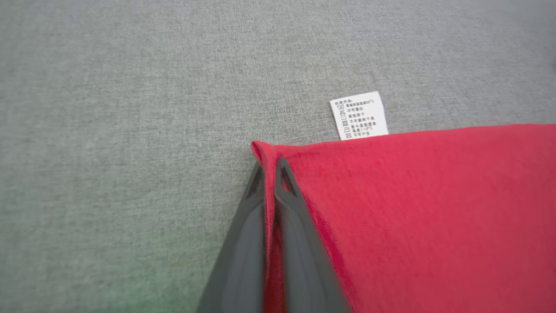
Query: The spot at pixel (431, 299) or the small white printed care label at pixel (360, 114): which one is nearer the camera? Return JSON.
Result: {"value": "spot at pixel (431, 299)"}
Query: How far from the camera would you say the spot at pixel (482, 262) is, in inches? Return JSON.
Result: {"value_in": 3.4}
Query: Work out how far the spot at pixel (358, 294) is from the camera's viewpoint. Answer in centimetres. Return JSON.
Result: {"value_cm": 7.9}
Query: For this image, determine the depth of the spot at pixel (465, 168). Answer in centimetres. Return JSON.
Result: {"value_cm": 10.4}
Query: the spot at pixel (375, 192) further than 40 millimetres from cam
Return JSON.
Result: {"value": true}
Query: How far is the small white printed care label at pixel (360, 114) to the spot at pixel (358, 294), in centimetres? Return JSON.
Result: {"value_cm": 8.1}
